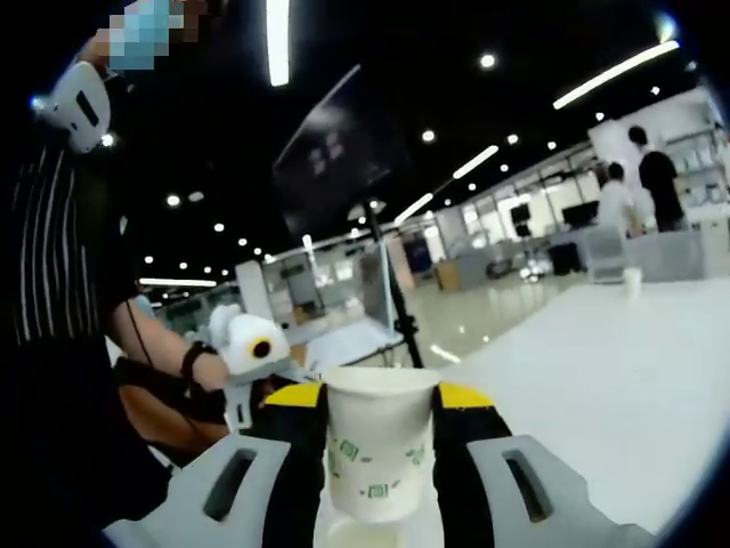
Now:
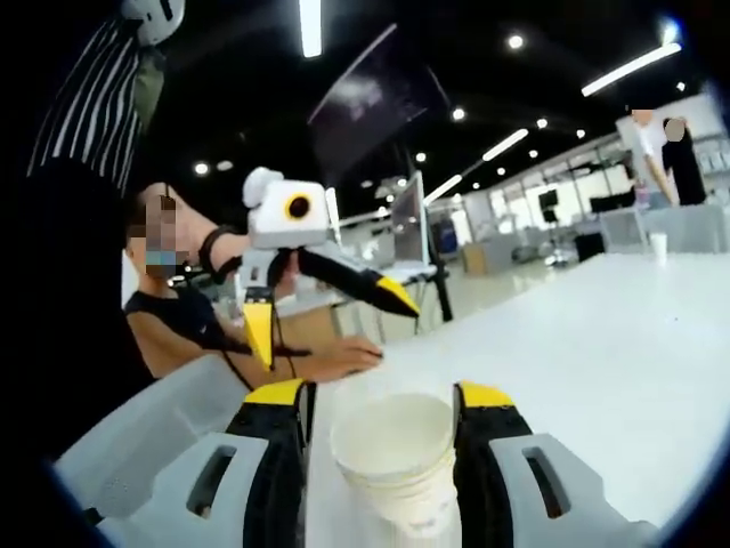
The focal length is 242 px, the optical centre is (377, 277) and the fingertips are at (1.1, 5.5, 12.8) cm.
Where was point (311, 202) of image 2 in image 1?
[272, 342]
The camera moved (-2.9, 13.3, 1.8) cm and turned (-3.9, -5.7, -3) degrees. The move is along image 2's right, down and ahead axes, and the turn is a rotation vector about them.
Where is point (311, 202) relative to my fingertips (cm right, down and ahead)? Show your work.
Same point in image 1: (272, 342)
Lens distortion: too large to triangulate
Estimated depth ≈ 21.6 cm
Right of the camera ≈ -6.2 cm
Down from the camera ≈ -7.1 cm
Offset = (right, down, depth) - fingertips = (-6.2, -7.1, 21.6) - (1.1, 5.5, 12.8) = (-7.3, -12.6, 8.8) cm
Would closing now pinch that exact spot? no
